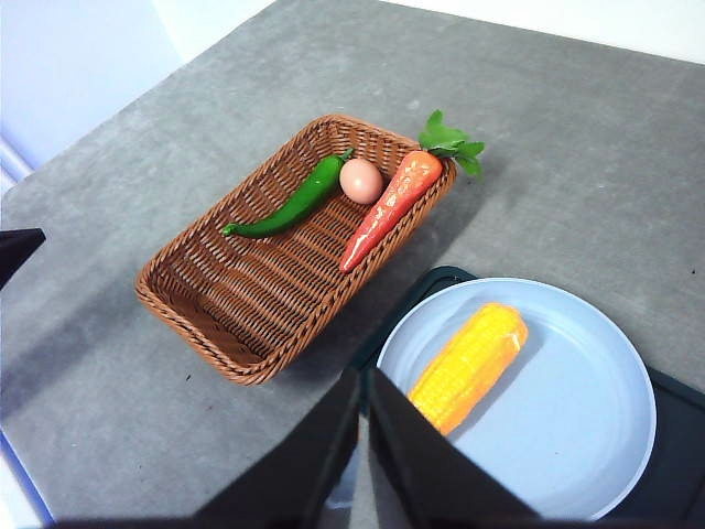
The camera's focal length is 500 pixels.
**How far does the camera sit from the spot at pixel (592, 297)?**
43.0cm

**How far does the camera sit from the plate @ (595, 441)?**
35.4cm

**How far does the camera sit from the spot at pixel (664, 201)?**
47.3cm

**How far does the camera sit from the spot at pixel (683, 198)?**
47.0cm

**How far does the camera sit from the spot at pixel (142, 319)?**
52.4cm

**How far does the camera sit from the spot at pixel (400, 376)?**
40.5cm

